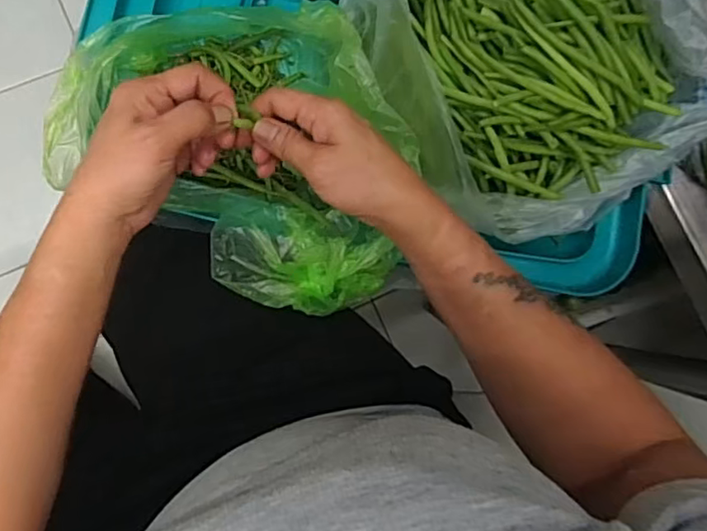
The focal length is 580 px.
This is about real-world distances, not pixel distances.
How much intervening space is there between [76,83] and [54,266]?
0.154 meters

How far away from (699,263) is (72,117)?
608mm

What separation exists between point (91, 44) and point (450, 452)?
0.350 metres

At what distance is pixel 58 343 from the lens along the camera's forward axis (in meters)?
0.308

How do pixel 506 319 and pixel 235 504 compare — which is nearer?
pixel 235 504

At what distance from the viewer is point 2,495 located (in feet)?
0.944

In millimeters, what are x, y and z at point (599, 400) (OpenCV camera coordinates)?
(132, 71, 368)

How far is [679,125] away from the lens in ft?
1.543

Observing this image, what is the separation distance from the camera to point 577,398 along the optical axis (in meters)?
0.371

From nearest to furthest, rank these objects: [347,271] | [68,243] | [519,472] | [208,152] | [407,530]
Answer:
1. [407,530]
2. [519,472]
3. [68,243]
4. [208,152]
5. [347,271]

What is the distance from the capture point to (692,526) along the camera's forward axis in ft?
0.879

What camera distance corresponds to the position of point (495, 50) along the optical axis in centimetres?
45.5

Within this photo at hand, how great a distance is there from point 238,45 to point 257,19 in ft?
0.212

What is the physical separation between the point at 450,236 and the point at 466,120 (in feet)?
0.485

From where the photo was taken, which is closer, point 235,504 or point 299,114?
point 235,504

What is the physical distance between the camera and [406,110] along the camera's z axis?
0.457m

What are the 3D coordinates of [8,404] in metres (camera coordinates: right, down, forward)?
(-0.178, 0.071, 0.287)

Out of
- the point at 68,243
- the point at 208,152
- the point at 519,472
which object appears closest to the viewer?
the point at 519,472

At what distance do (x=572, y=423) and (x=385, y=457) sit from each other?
0.158m

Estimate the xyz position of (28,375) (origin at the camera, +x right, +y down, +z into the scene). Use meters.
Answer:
(-0.172, 0.058, 0.295)

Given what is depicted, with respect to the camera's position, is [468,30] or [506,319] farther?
[468,30]

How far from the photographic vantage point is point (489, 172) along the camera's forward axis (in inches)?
18.32

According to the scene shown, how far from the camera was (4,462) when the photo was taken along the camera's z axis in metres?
0.287
